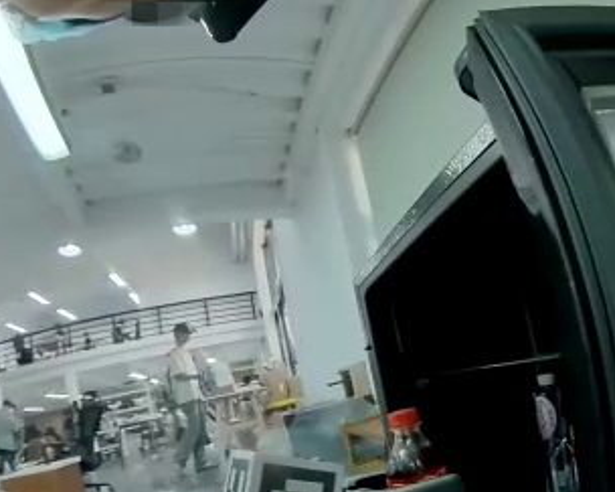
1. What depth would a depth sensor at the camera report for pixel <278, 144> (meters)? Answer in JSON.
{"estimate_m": 2.9}
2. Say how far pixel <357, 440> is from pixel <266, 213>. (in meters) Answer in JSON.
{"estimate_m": 2.4}
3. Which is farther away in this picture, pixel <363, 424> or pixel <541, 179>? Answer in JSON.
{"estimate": "pixel <363, 424>"}
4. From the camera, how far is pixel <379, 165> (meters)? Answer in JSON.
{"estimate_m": 2.0}
